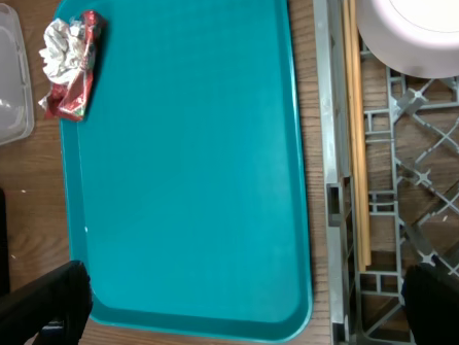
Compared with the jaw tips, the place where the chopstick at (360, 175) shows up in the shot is higher.
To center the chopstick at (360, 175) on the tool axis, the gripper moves 97 mm right and 62 mm down.
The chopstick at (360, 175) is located 218 mm from the end effector's fingertips.
